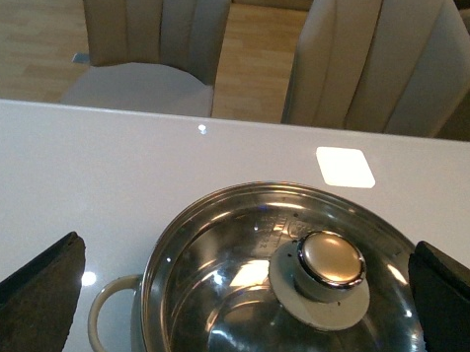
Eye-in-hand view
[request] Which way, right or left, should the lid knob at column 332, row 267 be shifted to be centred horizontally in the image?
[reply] Left
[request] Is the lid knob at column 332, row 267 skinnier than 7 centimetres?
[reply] Yes
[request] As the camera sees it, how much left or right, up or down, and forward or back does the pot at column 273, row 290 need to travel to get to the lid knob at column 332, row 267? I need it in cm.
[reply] Right 3.4 centimetres, then up 1.8 centimetres, then back 1.4 centimetres
